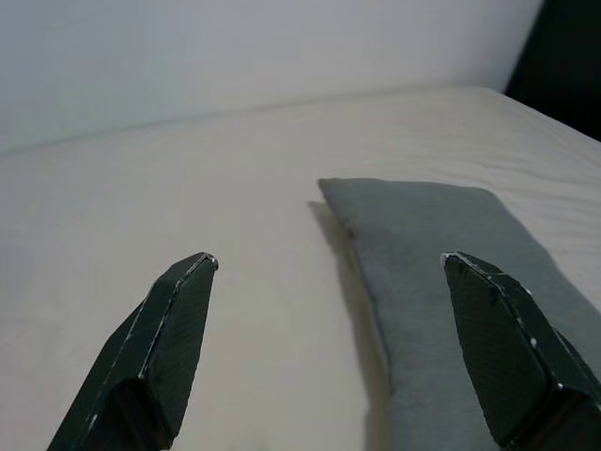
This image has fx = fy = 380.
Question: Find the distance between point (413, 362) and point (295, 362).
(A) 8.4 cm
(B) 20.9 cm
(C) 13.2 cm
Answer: C

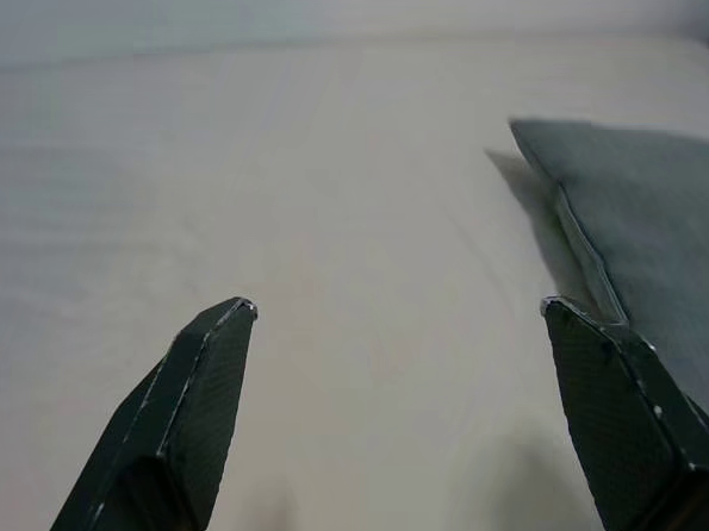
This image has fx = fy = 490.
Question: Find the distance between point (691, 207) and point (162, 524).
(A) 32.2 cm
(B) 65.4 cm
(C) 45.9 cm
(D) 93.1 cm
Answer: C

